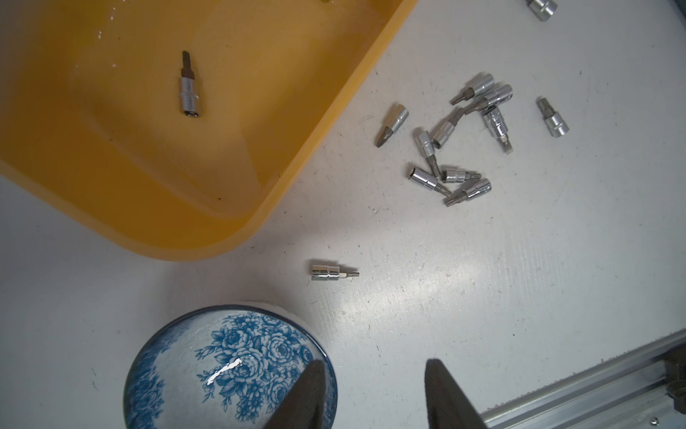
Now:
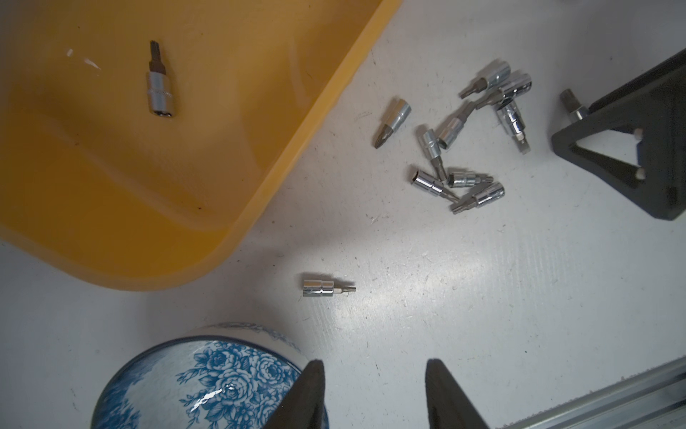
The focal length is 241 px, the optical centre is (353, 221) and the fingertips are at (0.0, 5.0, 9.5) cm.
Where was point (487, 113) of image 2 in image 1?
[474, 118]
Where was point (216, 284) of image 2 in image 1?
[231, 268]
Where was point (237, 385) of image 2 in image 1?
[249, 363]
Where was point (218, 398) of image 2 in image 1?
[232, 375]
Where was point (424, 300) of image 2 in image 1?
[420, 286]
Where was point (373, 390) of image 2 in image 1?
[374, 370]
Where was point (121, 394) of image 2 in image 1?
[151, 360]
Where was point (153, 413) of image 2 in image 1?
[175, 384]
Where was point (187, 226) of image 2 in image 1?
[208, 214]
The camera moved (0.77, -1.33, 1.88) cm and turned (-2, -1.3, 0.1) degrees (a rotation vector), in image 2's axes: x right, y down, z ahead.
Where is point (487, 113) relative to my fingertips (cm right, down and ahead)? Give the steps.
Same point in image 1: (474, 118)
Lens distortion: small
Corrected for the turn = (474, 118) rotated by (2, 1.3, -0.1) degrees = (483, 106)
Shift in y = 106 − 113 = -7 px, too small to triangulate
Depth ≈ 17.6 cm
Right of the camera ≈ 9.8 cm
Down from the camera ≈ -7.5 cm
Offset = (right, down, depth) − fingertips = (9.8, -7.5, 17.6) − (0.0, 5.0, 9.5) = (9.8, -12.5, 8.1) cm
If I closed now, would that point be between the fingertips? no
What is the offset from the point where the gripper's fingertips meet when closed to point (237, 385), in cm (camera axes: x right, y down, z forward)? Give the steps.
Same point in image 1: (249, 363)
Lens distortion: small
Corrected for the turn = (249, 363) rotated by (2, 1.3, -0.1) degrees = (258, 351)
Shift in y = 351 − 385 = -34 px
Pixels from centre = 351 − 221 = 130 px
Depth = (focal length × move down − pixels from centre × move ahead) / shift = (241 × (-1.33) − 130 × 1.88) / (-34) = (-320.53 − 244.4) / (-34) = -564.93 / (-34) = 16.6 cm
Right of the camera ≈ -8.0 cm
Down from the camera ≈ 10.6 cm
Offset = (right, down, depth) − fingertips = (-8.0, 10.6, 16.6) − (0.0, 5.0, 9.5) = (-8.0, 5.6, 7.1) cm
If I closed now, would that point be between the fingertips? no
